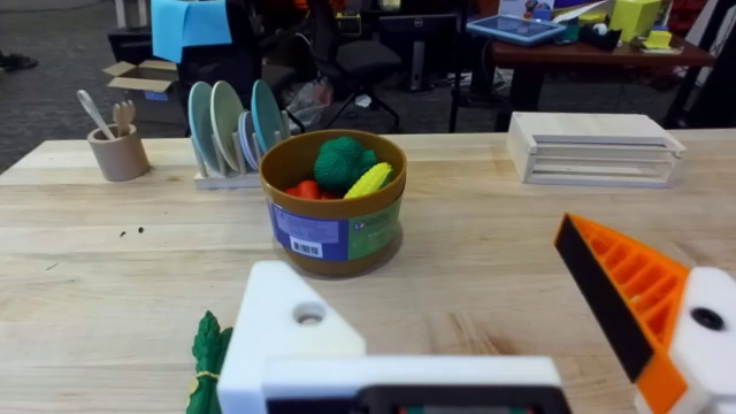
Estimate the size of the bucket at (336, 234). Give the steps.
True size: about 11.8 cm
Edge pixels: (268, 202), (399, 202)
Size in pixels = 399 - 268 = 131 px
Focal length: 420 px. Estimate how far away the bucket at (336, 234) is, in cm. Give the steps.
Distance = focal length * true size / size in pixels = 420 * 11.8 / 131 = 37.8 cm
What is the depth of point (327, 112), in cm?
282.3
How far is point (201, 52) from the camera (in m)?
1.79
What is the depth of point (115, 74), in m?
2.83
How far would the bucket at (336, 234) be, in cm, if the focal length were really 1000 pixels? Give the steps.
Distance = focal length * true size / size in pixels = 1000 * 11.8 / 131 = 90.1 cm
